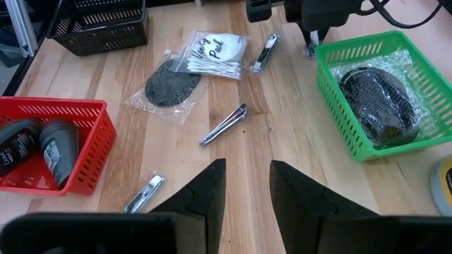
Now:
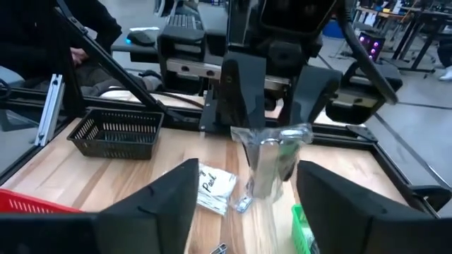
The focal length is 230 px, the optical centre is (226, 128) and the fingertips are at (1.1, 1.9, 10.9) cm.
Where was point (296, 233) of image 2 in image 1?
[322, 76]
